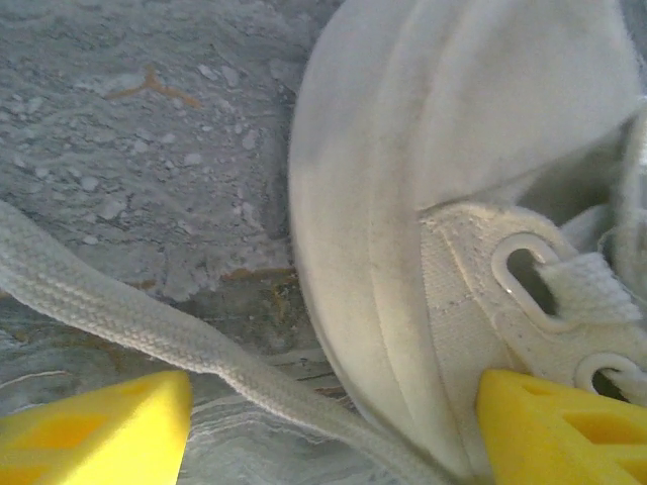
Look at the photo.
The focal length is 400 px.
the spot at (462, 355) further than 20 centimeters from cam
No.

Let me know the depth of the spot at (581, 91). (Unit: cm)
Around 8.3 centimeters.

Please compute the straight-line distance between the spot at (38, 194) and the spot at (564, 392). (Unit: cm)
I get 11.9 centimeters.

